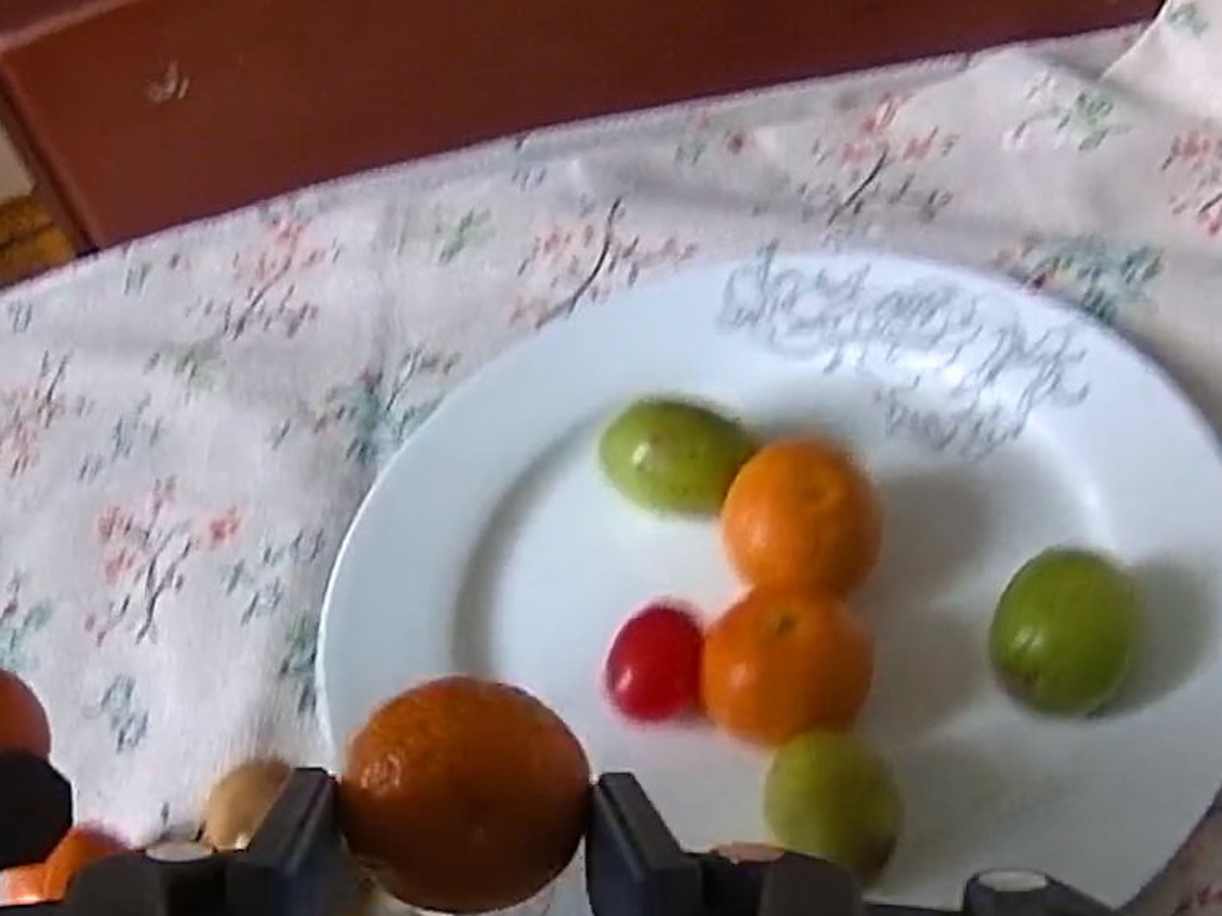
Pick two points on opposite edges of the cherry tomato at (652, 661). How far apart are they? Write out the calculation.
Real size ≈ 2.4 cm
Edge pixels: (649, 724), (655, 604)
Size in the image = √((655 − 649)² + (724 − 604)²) = 120 px
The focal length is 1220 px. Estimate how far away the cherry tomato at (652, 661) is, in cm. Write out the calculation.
Depth = focal length × real size / size in the image = 1220 × 2.4 / 120 = 24.4 cm
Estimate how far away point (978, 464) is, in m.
0.257
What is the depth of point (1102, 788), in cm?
19.2
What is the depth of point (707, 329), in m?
0.305
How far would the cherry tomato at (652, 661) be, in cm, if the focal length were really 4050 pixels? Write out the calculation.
Depth = focal length × real size / size in the image = 4050 × 2.4 / 120 = 81.0 cm
